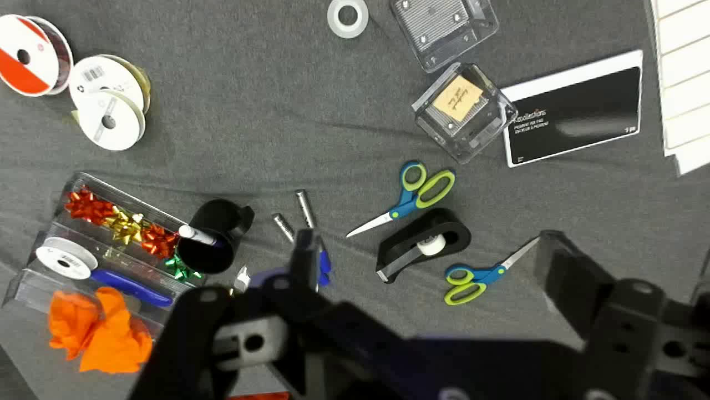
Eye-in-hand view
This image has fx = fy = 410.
> How long is the white-and-black pack from one end to the other? I need it in cm. Digits only.
20.2
> depth of the black mug
I need it in cm. Digits only.
63.3
> Give me the range from the camera to the black tape dispenser. I need it in cm. Digits only.
65.8
